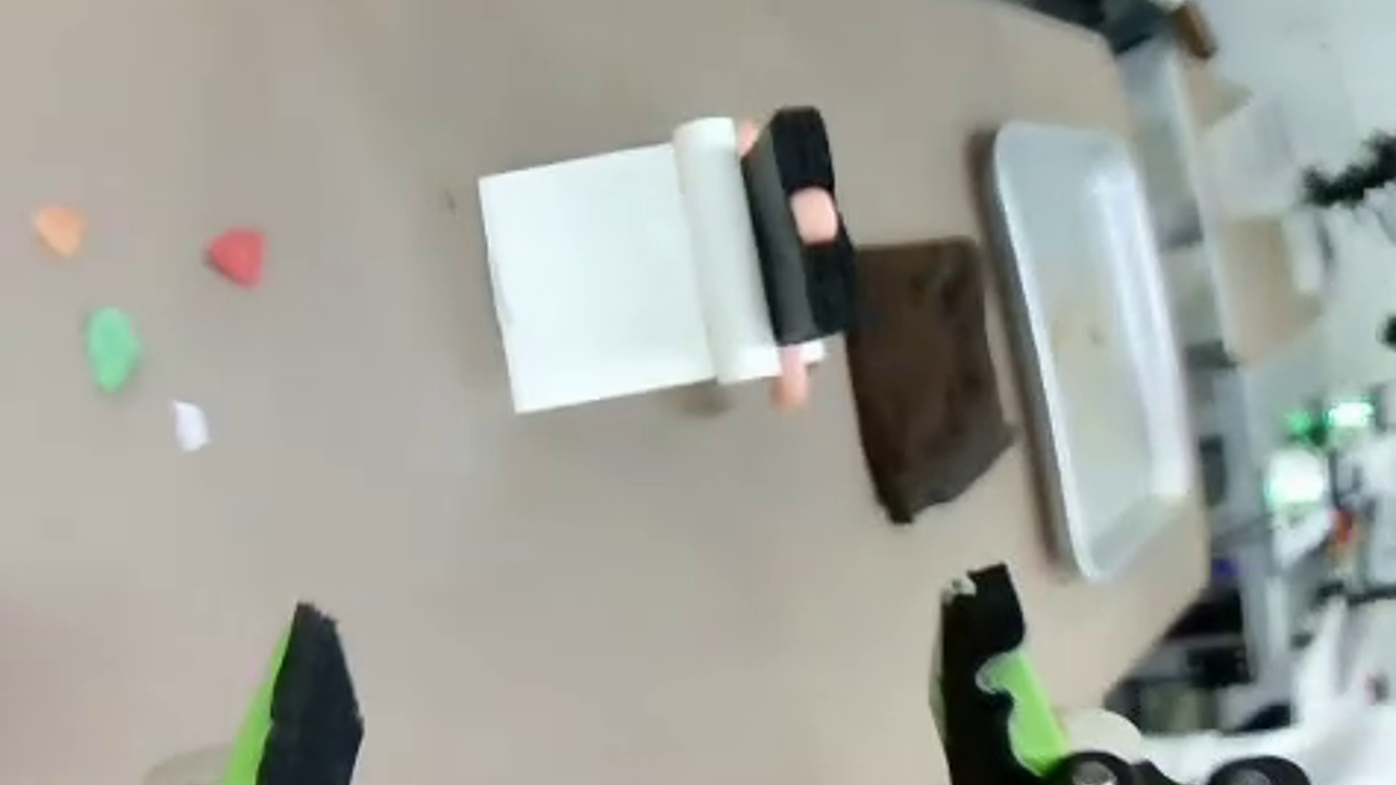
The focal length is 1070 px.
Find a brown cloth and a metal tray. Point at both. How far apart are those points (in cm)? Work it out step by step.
Brown cloth: pixel (936, 433), depth ≈ 62.8 cm
Metal tray: pixel (1103, 383), depth ≈ 84.2 cm
Offset across the image ≈ 24.2 cm
Depth offset = 84.2 - 62.8 = 21.4 cm
Distance = √(offset across the image² + depth offset²) = √(24.2² + 21.4²) = 32.3 cm
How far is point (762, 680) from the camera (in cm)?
50.6
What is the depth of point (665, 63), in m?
0.554
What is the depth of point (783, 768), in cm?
50.2
